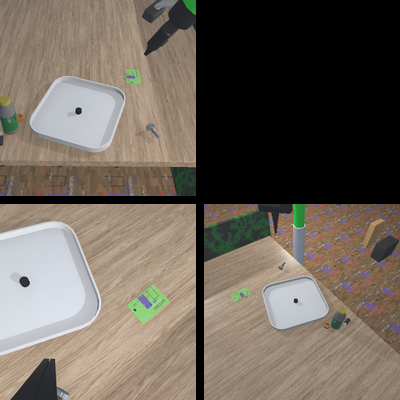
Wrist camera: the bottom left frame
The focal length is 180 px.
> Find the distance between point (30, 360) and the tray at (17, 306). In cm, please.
roughly 11.6 centimeters
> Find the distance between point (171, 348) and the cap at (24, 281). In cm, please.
roughly 34.1 centimeters
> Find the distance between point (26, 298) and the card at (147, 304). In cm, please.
roughly 27.0 centimeters
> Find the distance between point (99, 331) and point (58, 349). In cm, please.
roughly 9.4 centimeters
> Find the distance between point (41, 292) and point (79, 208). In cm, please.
roughly 25.1 centimeters
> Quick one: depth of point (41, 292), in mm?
Point (41, 292) sits about 373 millimeters away.
